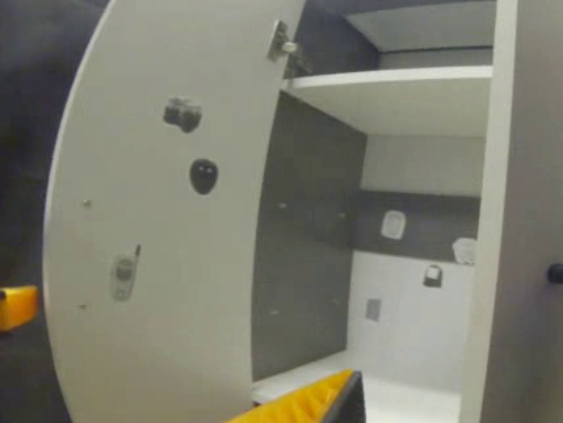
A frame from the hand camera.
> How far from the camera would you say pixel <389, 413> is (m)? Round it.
0.50 m
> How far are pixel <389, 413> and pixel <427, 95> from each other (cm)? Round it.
50 cm
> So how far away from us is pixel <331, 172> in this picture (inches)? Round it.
28 in
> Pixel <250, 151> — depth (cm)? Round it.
55 cm
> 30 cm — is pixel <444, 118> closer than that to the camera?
Nope
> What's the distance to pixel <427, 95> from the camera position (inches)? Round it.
20 in
